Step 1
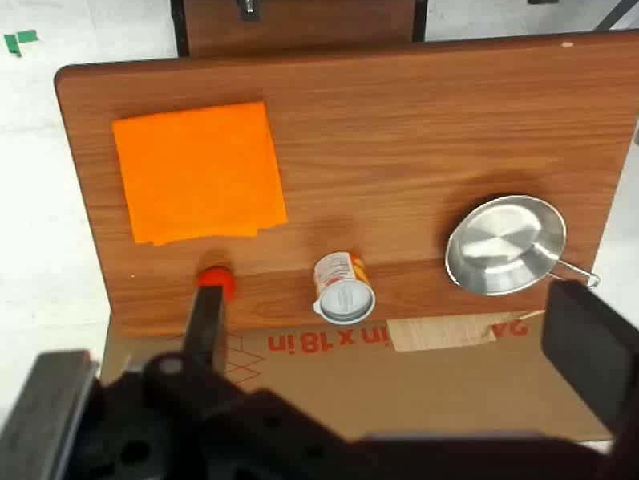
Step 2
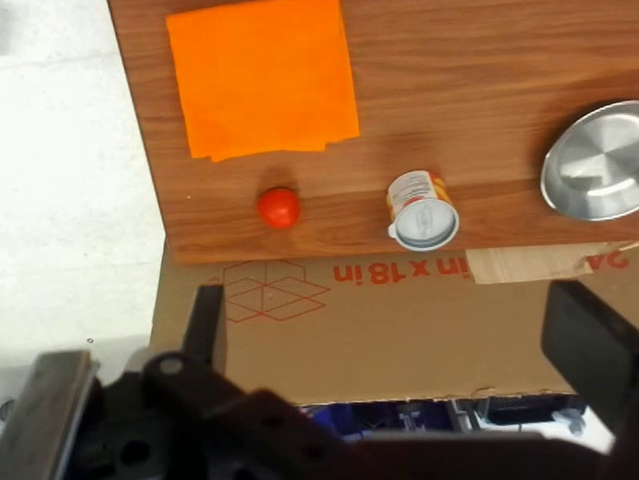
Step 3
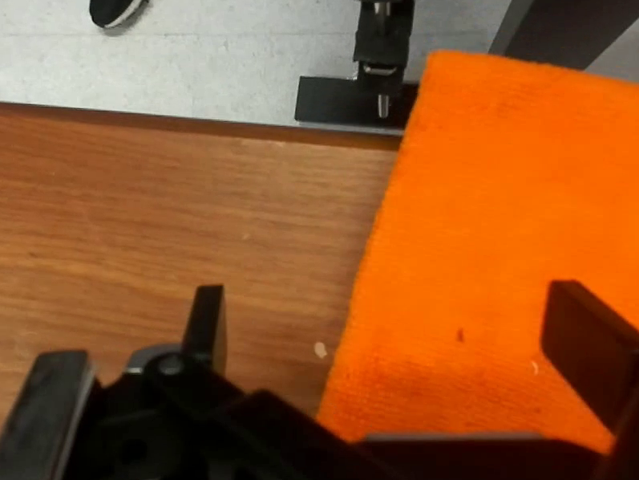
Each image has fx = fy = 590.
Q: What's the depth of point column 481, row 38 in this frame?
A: Depth: 35.7 inches.
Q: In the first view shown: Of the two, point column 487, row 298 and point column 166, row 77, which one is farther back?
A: The more distant is point column 487, row 298.
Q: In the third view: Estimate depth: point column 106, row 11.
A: Estimated at 37.1 inches.
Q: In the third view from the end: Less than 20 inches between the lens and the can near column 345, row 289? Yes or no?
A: no
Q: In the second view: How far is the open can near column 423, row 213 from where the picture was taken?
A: About 22.4 inches.
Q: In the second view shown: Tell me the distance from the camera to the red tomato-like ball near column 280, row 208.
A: That's 24.0 inches.
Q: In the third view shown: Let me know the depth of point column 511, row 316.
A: Around 8.0 inches.
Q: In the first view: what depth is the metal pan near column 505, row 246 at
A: I'd say 26.5 inches.
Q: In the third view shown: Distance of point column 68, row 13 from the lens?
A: About 39.4 inches.
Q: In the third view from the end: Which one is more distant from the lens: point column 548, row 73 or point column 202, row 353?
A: My answer is point column 548, row 73.
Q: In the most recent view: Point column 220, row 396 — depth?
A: The camera is 4.1 inches from point column 220, row 396.
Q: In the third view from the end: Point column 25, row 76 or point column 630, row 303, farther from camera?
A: Point column 630, row 303 is the farther one.
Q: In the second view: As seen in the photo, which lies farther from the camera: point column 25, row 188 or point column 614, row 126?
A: Point column 25, row 188 is the more distant one.
